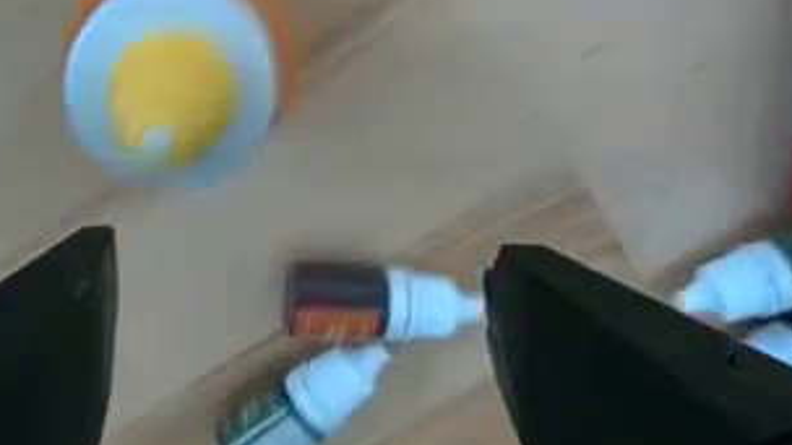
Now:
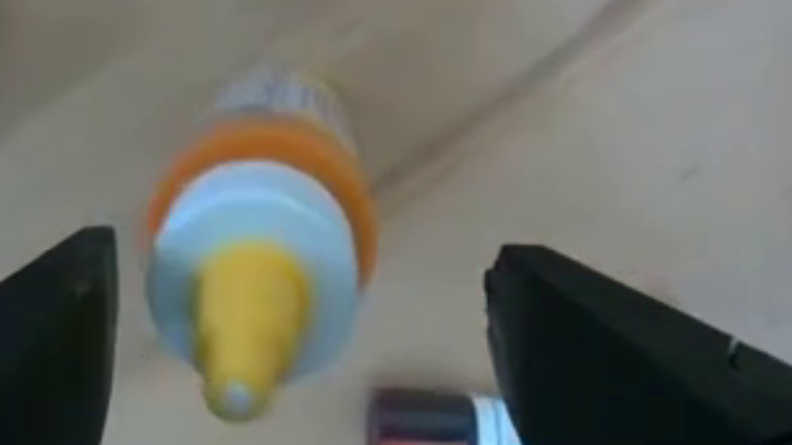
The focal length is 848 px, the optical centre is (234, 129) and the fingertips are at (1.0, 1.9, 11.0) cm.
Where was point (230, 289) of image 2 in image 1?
[150, 77]
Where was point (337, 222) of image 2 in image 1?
[266, 47]
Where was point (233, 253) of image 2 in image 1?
[149, 41]
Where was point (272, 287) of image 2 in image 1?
[194, 84]
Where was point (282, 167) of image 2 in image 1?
out of view
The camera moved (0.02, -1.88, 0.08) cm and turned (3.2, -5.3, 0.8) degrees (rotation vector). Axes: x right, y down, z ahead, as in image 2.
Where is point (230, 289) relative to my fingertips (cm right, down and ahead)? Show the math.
In image 1: (150, 77)
Lens distortion: small
Without the rotation = (150, 77) rotated by (-3.2, 5.3, -0.8) degrees = (228, 125)
Disparity in y = 125 - 289 = -164 px
Pixels from centre = 125 - 129 = -4 px
Depth = (focal length * move down - pixels from centre * move ahead) / disparity = (848 * (-1.88) - (-4) * 0.08) / (-164) = (-1594.24 - (-0.32)) / (-164) = -1593.92 / (-164) = 9.7 cm
Right of the camera = (x - centre x) * depth / focal length = (230 - 234) * 9.7 / 848 = 0.0 cm
Down from the camera = (y - centre y) * depth / focal length = (289 - 129) * 9.7 / 848 = 1.8 cm
Offset = (right, down, depth) - fingertips = (0.0, 1.8, 9.7) - (1.0, 1.9, 11.0) = (-1.0, -0.1, -1.3) cm
Between the fingers? yes
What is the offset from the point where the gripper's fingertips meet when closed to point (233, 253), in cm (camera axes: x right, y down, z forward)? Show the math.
In image 1: (149, 41)
Lens distortion: small
Without the rotation = (149, 41) rotated by (-3.2, 5.3, -0.8) degrees = (227, 90)
Disparity in y = 90 - 253 = -163 px
Pixels from centre = 90 - 129 = -39 px
Depth = (focal length * move down - pixels from centre * move ahead) / disparity = (848 * (-1.88) - (-39) * 0.08) / (-163) = (-1594.24 - (-3.12)) / (-163) = -1591.12 / (-163) = 9.8 cm
Right of the camera = (x - centre x) * depth / focal length = (233 - 234) * 9.8 / 848 = 0.0 cm
Down from the camera = (y - centre y) * depth / focal length = (253 - 129) * 9.8 / 848 = 1.4 cm
Offset = (right, down, depth) - fingertips = (0.0, 1.4, 9.8) - (1.0, 1.9, 11.0) = (-1.0, -0.5, -1.2) cm
Between the fingers? yes
